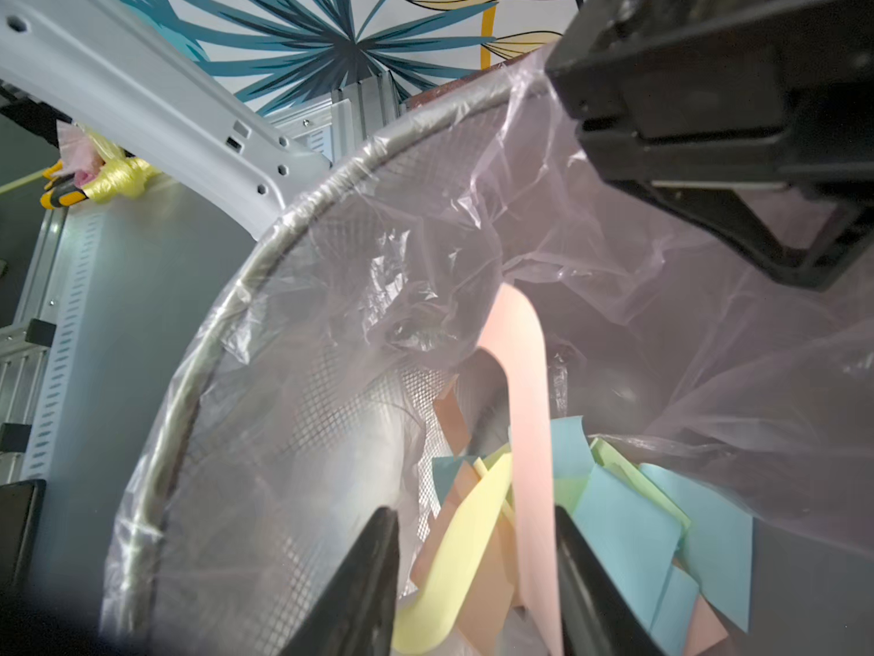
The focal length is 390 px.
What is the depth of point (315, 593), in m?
0.126
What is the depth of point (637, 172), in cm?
9.6
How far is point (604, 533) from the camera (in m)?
0.209
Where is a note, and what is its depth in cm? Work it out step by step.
Pixel: (717, 550)
Endpoints: (682, 553), (752, 519)
Size in pixels = sqrt((752 - 682)^2 + (553 - 519)^2) = 78 px
Physical size ≈ 4.4 cm
Distance from the camera = focal length * physical size / size in pixels = 390 * 4.4 / 78 = 22.0 cm
